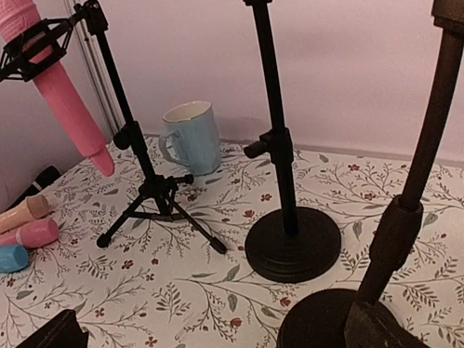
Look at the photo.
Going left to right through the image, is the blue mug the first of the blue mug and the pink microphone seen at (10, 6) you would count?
no
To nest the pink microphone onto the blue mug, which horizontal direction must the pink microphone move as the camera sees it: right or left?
right
